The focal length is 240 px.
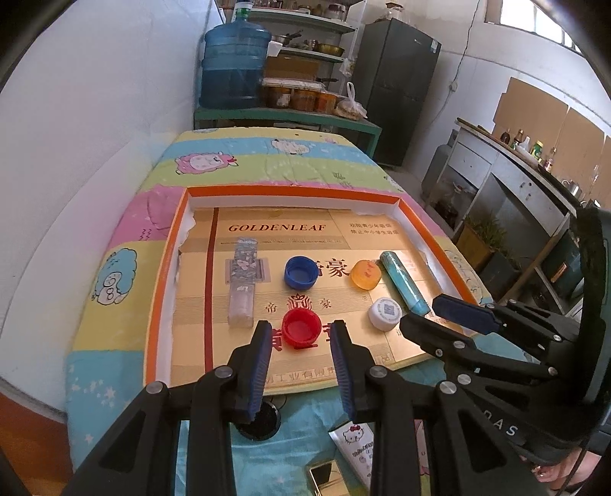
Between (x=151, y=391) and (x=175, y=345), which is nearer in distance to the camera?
(x=151, y=391)

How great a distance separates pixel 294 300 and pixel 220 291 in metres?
0.064

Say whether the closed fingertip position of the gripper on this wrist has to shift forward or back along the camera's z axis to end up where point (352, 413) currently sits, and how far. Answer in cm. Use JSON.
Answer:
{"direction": "back", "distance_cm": 6.6}

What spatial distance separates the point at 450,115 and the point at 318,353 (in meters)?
2.308

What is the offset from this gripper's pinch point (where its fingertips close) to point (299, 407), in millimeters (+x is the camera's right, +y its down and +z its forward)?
(-2, 63, 11)

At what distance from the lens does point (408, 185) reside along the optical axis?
6.105ft

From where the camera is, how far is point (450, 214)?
1.301 meters

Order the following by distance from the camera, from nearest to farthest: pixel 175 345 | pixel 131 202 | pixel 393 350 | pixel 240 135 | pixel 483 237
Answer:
pixel 175 345
pixel 393 350
pixel 131 202
pixel 240 135
pixel 483 237

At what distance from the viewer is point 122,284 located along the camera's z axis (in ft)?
0.578

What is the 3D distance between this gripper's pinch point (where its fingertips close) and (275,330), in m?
0.056

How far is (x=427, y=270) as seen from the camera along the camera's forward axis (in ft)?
0.862

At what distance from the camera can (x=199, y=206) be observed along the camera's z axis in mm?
264

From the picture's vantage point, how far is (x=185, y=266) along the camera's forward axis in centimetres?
20.0

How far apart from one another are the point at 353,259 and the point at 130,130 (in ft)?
1.231

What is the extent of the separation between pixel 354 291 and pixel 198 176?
30.2 cm

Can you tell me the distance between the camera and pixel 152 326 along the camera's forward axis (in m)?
0.131

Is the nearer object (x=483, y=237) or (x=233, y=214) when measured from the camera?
(x=233, y=214)

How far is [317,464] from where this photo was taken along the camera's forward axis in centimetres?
11.4

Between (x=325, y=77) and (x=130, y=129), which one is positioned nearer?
(x=130, y=129)

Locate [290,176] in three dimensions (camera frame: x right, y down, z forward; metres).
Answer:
(-0.020, -0.151, 0.373)

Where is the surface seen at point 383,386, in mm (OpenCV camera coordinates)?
(27, 40, 68)

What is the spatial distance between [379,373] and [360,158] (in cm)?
55.3

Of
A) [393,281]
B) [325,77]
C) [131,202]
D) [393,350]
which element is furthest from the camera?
[325,77]

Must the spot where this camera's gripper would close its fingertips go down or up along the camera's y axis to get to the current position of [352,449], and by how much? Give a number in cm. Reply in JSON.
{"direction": "down", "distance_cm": 8.5}

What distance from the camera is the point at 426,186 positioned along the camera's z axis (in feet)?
5.242

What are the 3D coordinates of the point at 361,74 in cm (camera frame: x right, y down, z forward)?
(50.3, -163.4, 145.3)

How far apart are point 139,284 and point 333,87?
7.068ft
